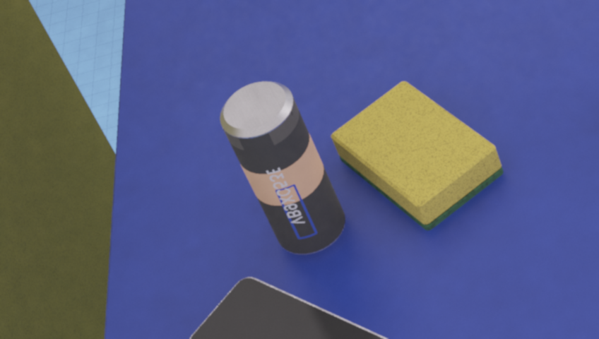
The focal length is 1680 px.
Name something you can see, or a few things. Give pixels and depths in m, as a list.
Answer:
- sponge (417, 155): 1.218 m

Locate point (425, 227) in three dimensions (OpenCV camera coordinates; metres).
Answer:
(0.090, 0.041, 1.202)

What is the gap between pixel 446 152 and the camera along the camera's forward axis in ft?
3.97

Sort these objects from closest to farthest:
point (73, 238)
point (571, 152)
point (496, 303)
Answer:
1. point (496, 303)
2. point (571, 152)
3. point (73, 238)

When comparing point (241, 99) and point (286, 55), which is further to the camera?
point (286, 55)

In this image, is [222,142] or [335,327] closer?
[335,327]

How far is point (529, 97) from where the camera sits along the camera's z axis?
4.149ft

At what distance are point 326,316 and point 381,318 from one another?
0.125 feet

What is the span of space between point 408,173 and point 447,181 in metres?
0.03

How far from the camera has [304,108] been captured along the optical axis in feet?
4.38

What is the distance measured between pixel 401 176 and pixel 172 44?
1.041ft

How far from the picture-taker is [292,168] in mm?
1161

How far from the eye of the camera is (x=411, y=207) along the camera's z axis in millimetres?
1199

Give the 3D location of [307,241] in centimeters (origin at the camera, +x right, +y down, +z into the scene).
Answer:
(0.6, 5.2, 121.0)

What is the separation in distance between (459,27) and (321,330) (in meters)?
0.31

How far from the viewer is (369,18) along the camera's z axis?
1385 mm

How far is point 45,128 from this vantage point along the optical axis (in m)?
1.93

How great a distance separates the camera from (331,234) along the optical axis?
1.22 metres
